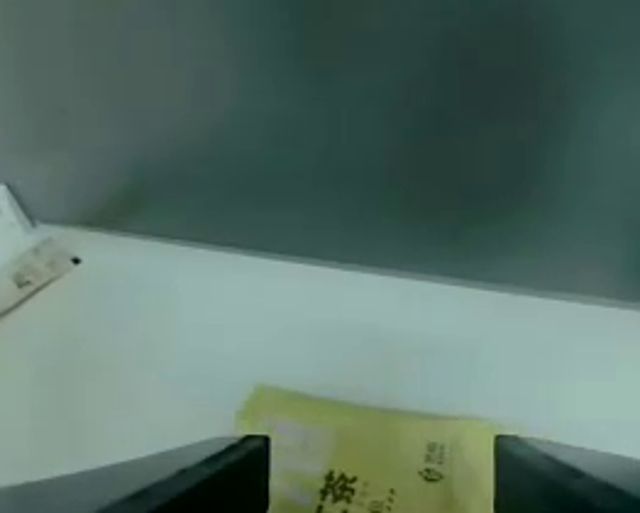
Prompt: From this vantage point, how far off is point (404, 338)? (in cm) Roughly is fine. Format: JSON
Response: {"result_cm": 17}

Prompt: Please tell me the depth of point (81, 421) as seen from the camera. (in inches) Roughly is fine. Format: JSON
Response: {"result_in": 6}

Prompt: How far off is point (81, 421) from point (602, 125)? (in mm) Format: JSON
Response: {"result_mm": 255}

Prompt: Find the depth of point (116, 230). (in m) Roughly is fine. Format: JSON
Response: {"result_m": 0.30}

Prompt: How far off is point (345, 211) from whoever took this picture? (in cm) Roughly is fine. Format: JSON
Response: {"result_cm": 18}

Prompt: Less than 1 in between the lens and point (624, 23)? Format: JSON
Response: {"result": false}

